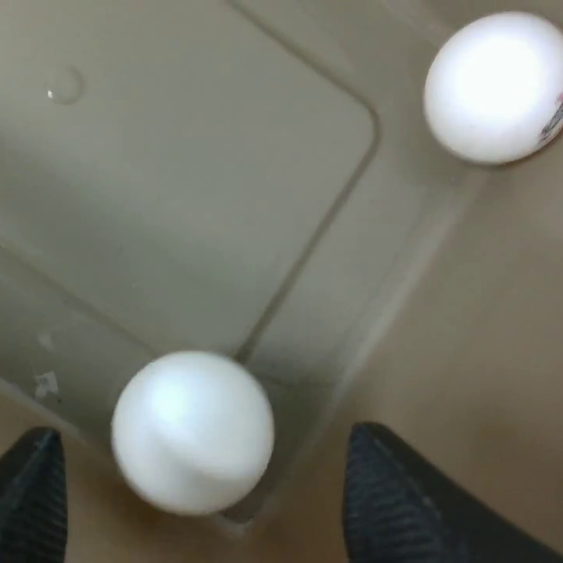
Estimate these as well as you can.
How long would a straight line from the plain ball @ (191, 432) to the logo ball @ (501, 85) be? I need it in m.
Estimated: 0.119 meters.
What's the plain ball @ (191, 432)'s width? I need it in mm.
Just about 41 millimeters.
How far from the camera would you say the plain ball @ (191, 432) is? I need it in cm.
It's 17.0 centimeters away.
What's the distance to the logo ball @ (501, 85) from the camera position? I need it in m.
It's about 0.184 meters away.
